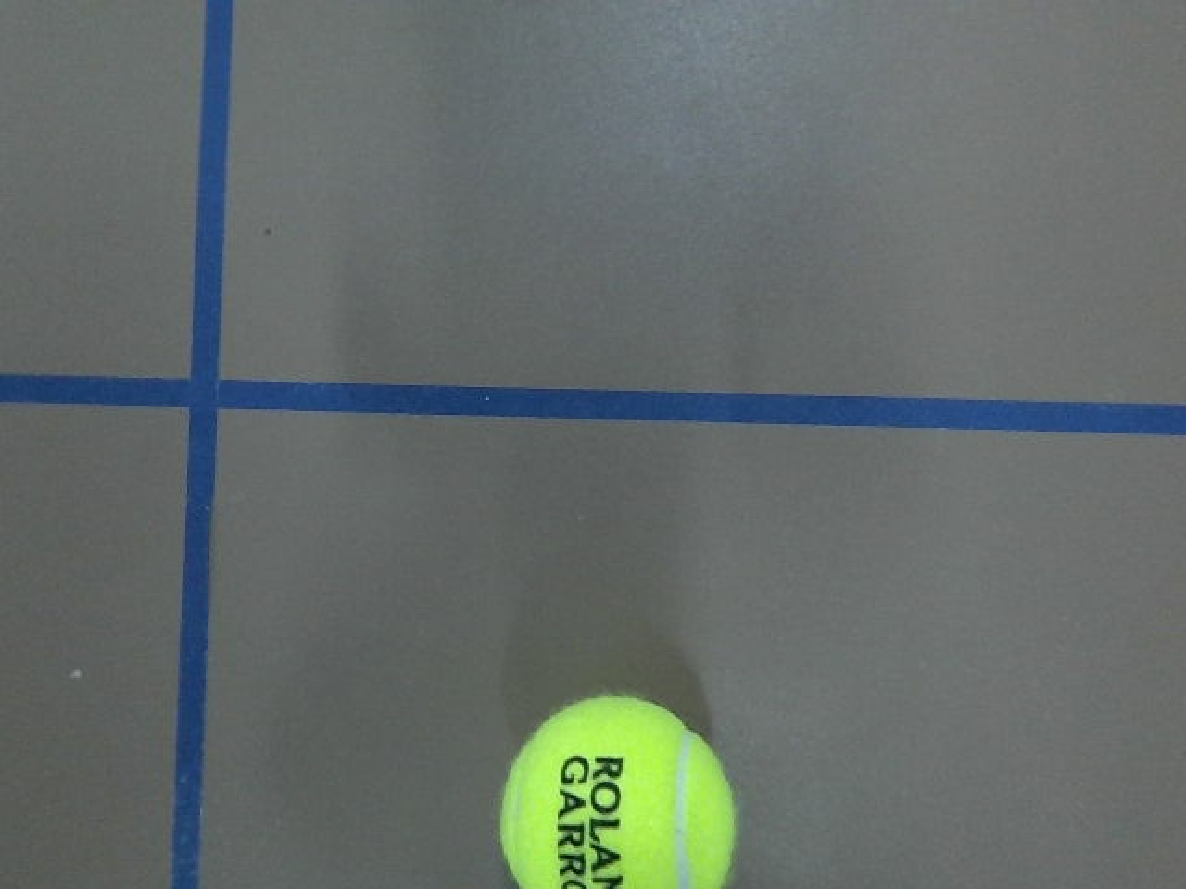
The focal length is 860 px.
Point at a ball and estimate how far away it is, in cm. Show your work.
Location: (616, 797)
Opposite edges: (504, 792), (731, 792)
Size in the image = 731 - 504 = 227 px
Real size ≈ 6.3 cm
Depth = focal length · real size / size in the image = 860 · 6.3 / 227 = 23.9 cm
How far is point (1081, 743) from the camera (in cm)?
27.5
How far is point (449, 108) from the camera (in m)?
0.28
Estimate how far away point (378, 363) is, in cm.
28.5
